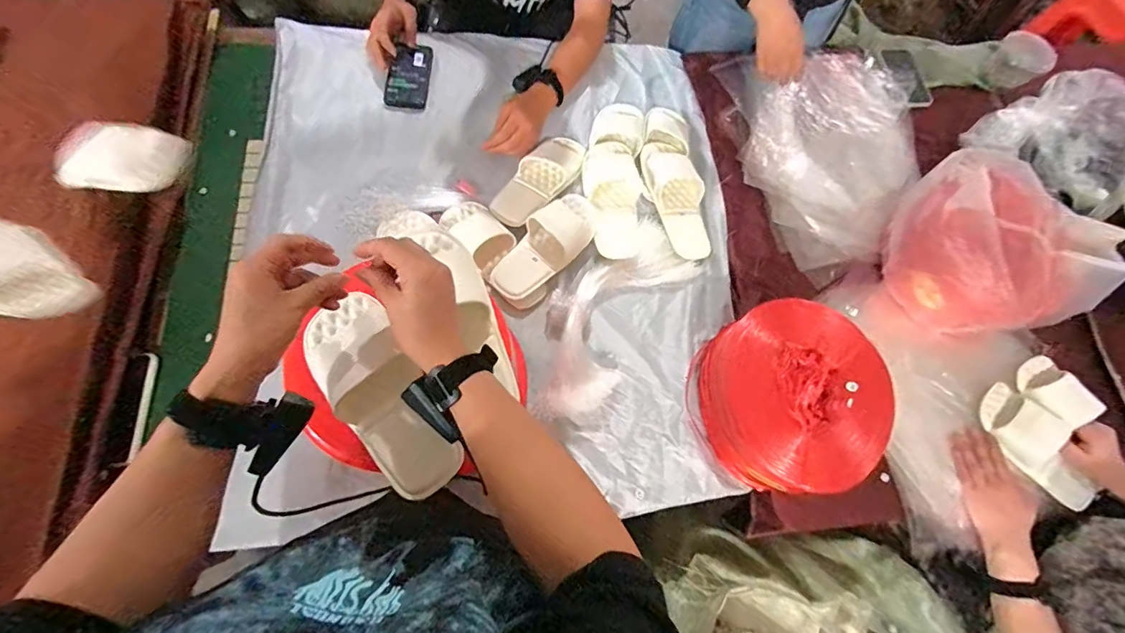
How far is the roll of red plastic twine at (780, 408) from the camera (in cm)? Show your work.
Edge pixels: (691, 393), (894, 393)
True span across the line of sight: about 32.2 cm
Apparent span = 894 - 691 = 203 px
Focal length: about 470 px
Distance from the camera = focal length * true span / apparent span = 470 * 32.2 / 203 = 74.6 cm
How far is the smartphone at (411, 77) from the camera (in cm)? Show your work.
Edge pixels: (419, 44), (410, 110)
True span across the line of sight: about 13.0 cm
Apparent span = sqrt((419 - 410)^2 + (110 - 44)^2) = 67 px
Distance from the camera = focal length * true span / apparent span = 470 * 13.0 / 67 = 91.2 cm
